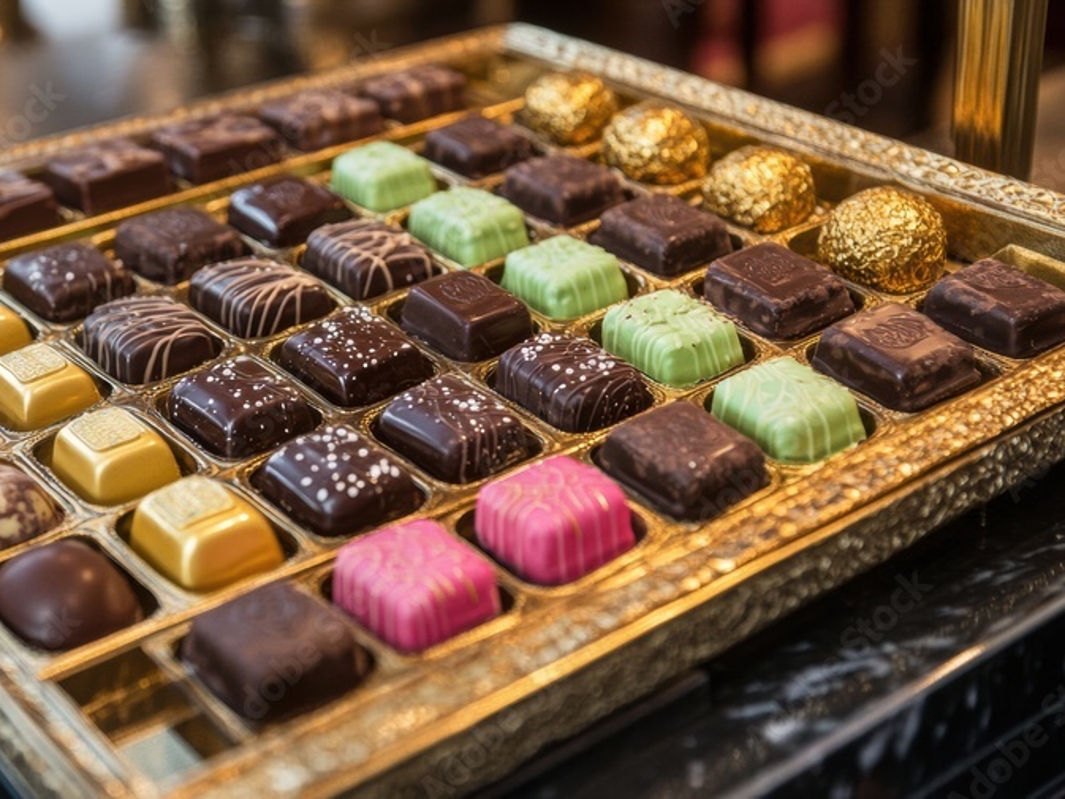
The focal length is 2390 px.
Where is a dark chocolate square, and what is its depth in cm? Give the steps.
Position in the image: (274, 652)
Opposite edges: (181, 647), (371, 658)
Apparent size = sqrt((371 - 181)^2 + (658 - 647)^2) = 190 px
True size: about 3.2 cm
Depth = focal length * true size / apparent size = 2390 * 3.2 / 190 = 40.3 cm
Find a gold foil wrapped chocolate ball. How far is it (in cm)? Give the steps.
Position in the image: (885, 241)
Opposite edges: (823, 231), (943, 249)
Apparent size = sqrt((943 - 823)^2 + (249 - 231)^2) = 121 px
True size: about 2.7 cm
Depth = focal length * true size / apparent size = 2390 * 2.7 / 121 = 53.3 cm
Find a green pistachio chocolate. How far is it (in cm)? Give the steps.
Position in the image: (790, 410)
Opposite edges: (714, 388), (866, 434)
Apparent size = sqrt((866 - 714)^2 + (434 - 388)^2) = 159 px
True size: about 3.1 cm
Depth = focal length * true size / apparent size = 2390 * 3.1 / 159 = 46.6 cm
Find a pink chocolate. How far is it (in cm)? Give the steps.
Position in the image: (415, 584)
Opposite edges: (334, 573), (497, 597)
Apparent size = sqrt((497 - 334)^2 + (597 - 573)^2) = 165 px
True size: about 2.9 cm
Depth = focal length * true size / apparent size = 2390 * 2.9 / 165 = 42.0 cm
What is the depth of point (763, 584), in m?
0.425
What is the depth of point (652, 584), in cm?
41.9
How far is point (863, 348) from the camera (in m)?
0.479
